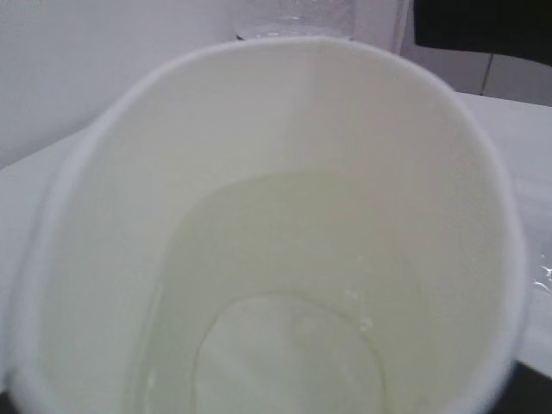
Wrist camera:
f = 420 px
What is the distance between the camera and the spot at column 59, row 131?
around 16.0 inches
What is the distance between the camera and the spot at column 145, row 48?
around 18.8 inches
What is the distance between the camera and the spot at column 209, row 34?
around 22.6 inches
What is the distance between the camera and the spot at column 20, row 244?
around 11.0 inches
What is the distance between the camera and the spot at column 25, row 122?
around 14.6 inches
